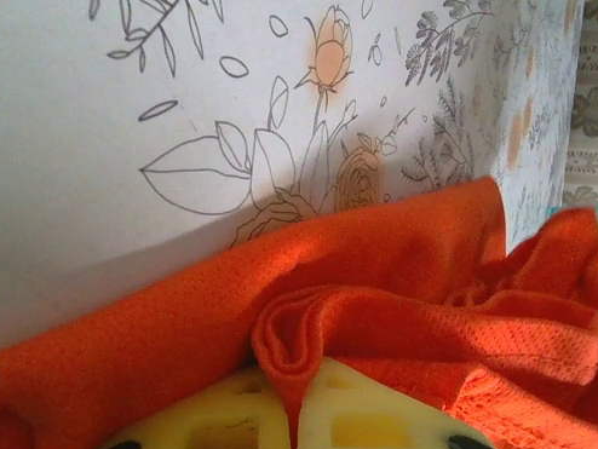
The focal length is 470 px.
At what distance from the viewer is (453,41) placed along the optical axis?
179 mm

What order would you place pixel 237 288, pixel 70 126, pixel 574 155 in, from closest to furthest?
pixel 70 126 < pixel 237 288 < pixel 574 155

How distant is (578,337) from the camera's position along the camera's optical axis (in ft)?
0.369

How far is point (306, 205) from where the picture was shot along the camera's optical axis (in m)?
0.110

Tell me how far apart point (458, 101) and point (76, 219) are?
0.172 metres

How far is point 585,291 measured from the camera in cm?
17.1

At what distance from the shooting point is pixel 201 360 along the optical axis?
74mm

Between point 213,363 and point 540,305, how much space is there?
95mm

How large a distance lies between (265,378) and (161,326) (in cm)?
2.4

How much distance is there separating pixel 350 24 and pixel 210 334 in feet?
0.267

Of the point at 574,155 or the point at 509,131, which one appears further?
the point at 574,155

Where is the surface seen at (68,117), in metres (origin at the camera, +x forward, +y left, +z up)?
(0.059, 0.030, 0.014)

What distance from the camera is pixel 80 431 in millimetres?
59

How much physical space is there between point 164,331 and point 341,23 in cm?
8.2

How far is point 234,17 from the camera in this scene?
3.19 inches

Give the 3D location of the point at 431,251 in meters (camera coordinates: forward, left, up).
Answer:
(0.125, -0.035, -0.007)

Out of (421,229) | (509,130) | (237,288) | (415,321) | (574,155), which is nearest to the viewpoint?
(237,288)

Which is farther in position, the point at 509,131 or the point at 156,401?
the point at 509,131

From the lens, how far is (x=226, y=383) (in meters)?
0.081

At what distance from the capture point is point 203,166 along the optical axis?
81 millimetres

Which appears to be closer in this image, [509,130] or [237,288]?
[237,288]

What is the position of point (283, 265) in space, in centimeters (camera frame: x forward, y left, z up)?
(8.9, 0.3, -0.8)
